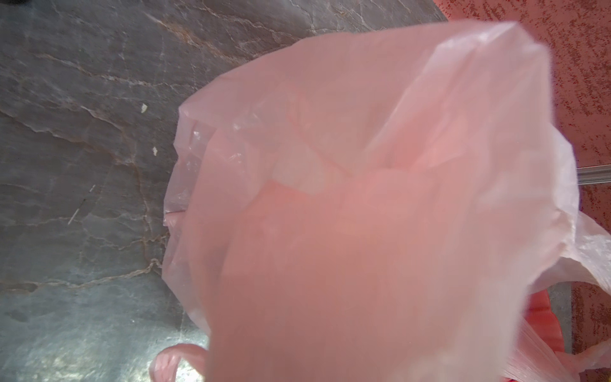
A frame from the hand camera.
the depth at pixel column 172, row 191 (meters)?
approximately 0.154 m

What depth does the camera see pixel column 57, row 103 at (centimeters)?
approximately 13.1 cm

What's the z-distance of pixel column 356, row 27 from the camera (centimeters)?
approximately 25.8 cm

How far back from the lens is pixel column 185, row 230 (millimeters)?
approximately 149 mm

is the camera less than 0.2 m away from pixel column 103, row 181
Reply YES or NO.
YES

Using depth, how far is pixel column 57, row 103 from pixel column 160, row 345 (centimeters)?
approximately 15.8 cm

